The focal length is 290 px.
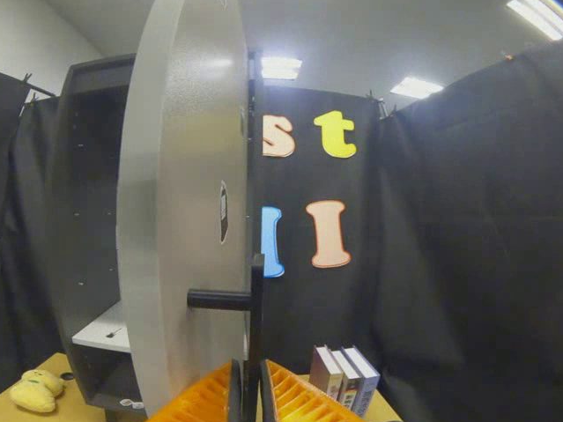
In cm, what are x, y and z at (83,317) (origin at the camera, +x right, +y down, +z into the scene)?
(-41.4, 24.9, 46.2)

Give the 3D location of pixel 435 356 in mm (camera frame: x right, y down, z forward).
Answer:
(544, 536, 756)

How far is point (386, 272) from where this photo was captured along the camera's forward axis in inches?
42.37

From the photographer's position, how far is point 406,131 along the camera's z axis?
44.92 inches

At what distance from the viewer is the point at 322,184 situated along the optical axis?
3.955 feet

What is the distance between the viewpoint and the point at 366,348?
1.066m

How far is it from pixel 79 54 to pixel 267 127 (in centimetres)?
198.7

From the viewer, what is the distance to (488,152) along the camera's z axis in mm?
721

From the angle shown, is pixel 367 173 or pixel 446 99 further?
pixel 367 173

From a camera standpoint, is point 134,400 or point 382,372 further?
point 382,372

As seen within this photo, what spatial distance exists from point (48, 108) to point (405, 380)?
2.076 m

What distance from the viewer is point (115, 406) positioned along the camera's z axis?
1.303 feet

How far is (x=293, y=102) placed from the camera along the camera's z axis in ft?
4.222

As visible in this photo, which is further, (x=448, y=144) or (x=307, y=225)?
(x=307, y=225)

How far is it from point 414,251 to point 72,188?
1.095 m

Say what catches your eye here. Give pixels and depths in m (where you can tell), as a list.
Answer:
- thin door handle [256, 335]
- cabinet door [181, 203]
- yellow plush toy [36, 392]: 0.360 m

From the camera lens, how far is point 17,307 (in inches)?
28.20

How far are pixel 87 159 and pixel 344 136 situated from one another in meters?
1.077
